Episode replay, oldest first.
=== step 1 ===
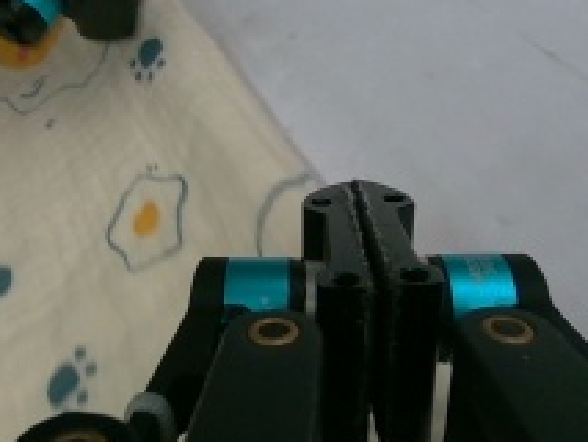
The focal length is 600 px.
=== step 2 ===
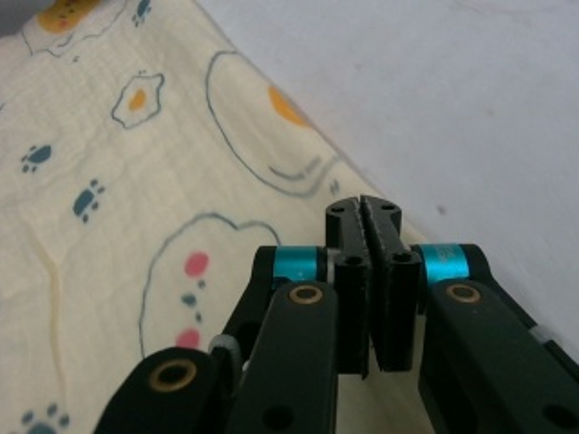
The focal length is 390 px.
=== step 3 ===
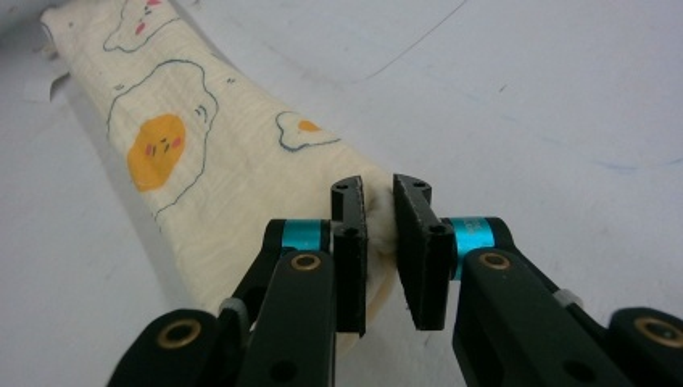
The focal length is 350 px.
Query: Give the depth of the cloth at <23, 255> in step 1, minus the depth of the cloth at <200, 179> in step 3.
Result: 3.0 centimetres
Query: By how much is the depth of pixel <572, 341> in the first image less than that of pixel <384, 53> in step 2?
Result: 6.6 centimetres
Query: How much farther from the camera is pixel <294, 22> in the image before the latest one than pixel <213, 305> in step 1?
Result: 8.2 centimetres
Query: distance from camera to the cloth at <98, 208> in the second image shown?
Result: ~16.1 centimetres
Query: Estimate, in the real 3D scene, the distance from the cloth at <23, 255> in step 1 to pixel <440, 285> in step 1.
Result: ~14.9 centimetres
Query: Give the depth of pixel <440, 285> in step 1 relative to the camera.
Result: ~7.6 centimetres
